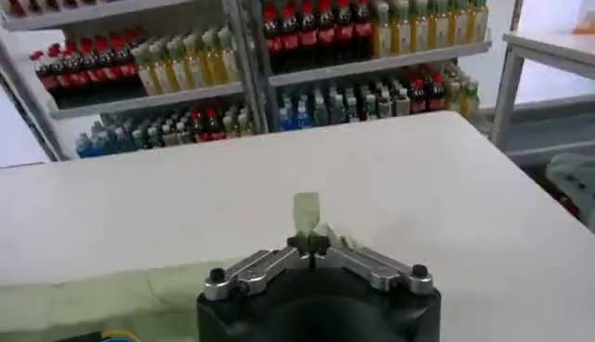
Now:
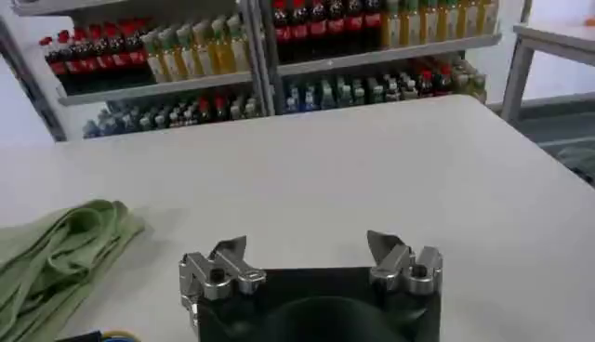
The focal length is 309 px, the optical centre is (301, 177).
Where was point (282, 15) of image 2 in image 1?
[272, 26]
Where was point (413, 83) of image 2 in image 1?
[405, 91]
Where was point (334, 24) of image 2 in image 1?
[324, 34]
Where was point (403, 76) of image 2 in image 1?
[395, 84]
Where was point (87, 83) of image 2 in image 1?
[79, 96]
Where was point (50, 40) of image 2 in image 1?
[41, 54]
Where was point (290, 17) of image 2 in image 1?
[280, 27]
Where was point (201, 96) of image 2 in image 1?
[193, 107]
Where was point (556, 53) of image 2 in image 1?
[545, 62]
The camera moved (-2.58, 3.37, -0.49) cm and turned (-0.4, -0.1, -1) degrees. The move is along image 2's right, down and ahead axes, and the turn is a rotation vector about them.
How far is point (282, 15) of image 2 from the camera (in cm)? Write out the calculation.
In image 1: (272, 26)
Lens distortion: small
Corrected for the turn = (272, 26) rotated by (0.4, 0.1, 1) degrees = (275, 23)
Disparity in y = 23 - 15 = 8 px, too small to triangulate
Depth by eye: about 118.9 cm
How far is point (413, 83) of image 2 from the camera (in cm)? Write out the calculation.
In image 1: (405, 91)
Lens distortion: small
Corrected for the turn = (405, 91) rotated by (0.4, 0.1, 1) degrees = (407, 90)
Disparity in y = 90 - 83 = 7 px, too small to triangulate
Depth by eye: about 129.7 cm
